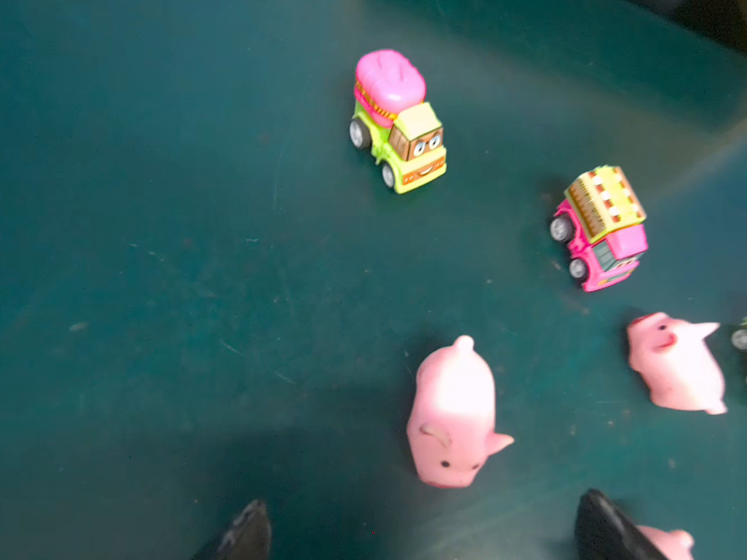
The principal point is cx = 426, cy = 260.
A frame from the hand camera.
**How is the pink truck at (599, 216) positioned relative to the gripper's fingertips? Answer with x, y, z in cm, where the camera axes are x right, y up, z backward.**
(8.5, 8.7, -7.8)

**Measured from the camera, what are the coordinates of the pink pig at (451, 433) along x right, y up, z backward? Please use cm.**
(1.1, -4.1, -12.1)

